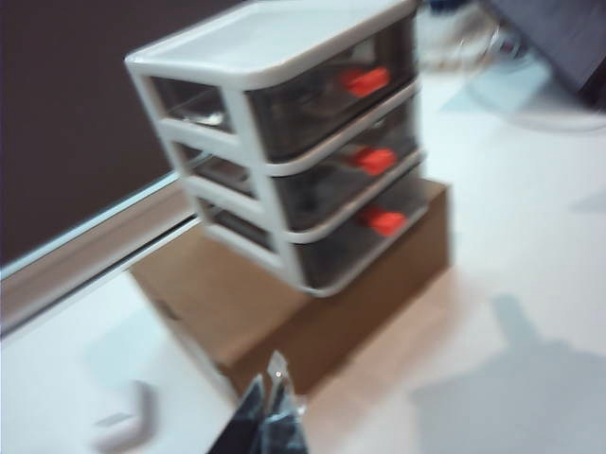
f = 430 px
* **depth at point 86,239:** 58.7 cm.
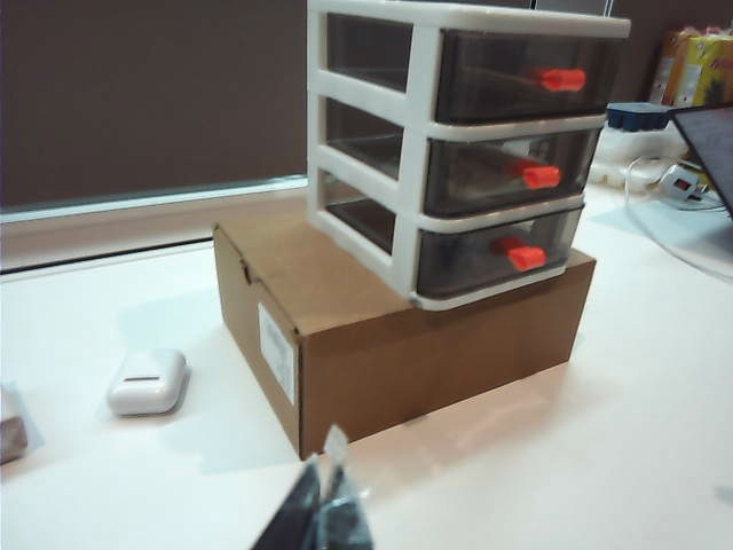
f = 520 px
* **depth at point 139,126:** 60.7 cm.
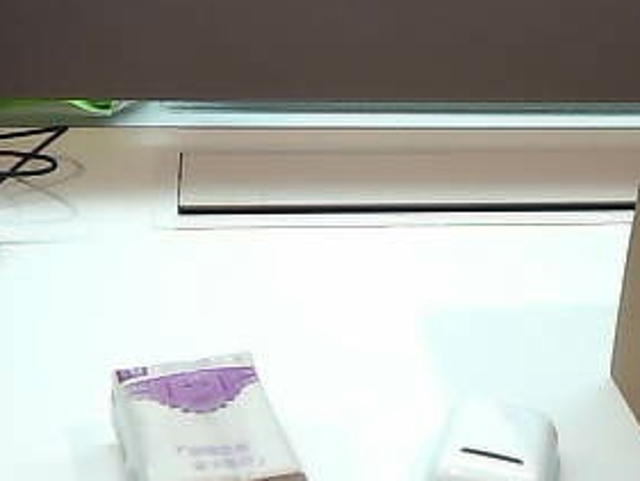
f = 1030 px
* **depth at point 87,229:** 53.5 cm.
